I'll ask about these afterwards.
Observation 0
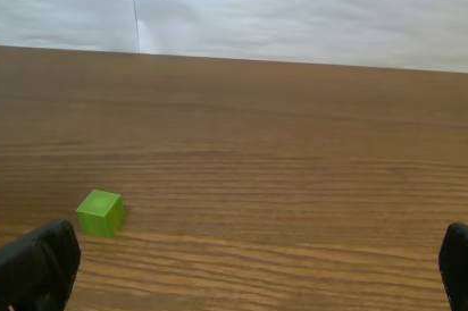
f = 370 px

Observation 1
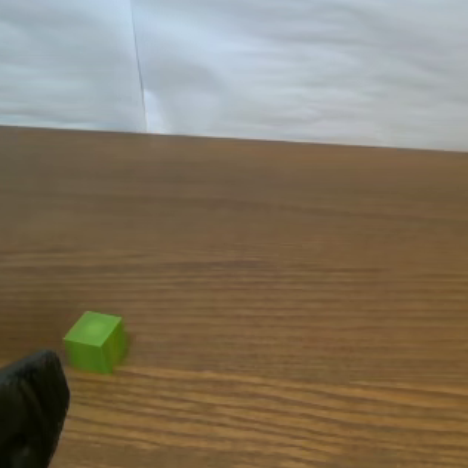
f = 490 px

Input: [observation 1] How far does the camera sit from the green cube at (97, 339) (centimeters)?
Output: 29.8
